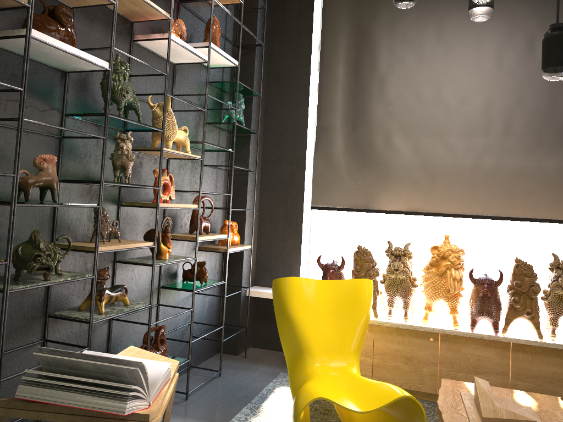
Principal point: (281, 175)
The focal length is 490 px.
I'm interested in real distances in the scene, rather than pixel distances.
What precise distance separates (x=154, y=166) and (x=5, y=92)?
3.95 ft

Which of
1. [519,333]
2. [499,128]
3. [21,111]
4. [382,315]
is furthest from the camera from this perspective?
[499,128]

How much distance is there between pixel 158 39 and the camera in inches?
115

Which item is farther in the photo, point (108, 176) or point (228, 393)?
point (228, 393)

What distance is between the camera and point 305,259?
4541 millimetres

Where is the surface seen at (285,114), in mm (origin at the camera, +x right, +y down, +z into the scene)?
(39, -574, 4554)

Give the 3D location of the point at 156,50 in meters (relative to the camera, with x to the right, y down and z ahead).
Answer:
(-0.81, -0.81, 3.15)

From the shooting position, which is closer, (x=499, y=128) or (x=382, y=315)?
(x=382, y=315)

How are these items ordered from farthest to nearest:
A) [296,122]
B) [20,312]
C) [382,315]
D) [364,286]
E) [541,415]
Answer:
[296,122], [382,315], [364,286], [541,415], [20,312]

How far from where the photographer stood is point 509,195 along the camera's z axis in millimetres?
3887

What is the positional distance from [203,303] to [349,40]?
2.64 m

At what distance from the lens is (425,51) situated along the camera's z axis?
4.18 metres

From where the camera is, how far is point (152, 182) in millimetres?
3227

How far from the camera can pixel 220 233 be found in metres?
3.96

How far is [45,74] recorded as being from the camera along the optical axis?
2354mm

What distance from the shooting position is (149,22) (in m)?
3.14

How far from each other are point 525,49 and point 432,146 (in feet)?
3.47

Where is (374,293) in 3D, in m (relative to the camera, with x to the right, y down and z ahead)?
(0.69, 0.86, 3.58)

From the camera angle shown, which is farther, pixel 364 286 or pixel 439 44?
pixel 439 44

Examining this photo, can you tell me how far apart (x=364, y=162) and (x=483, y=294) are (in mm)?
1492

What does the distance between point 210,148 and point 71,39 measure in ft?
5.19

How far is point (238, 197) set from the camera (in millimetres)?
4323

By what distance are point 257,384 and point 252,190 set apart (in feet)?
5.36
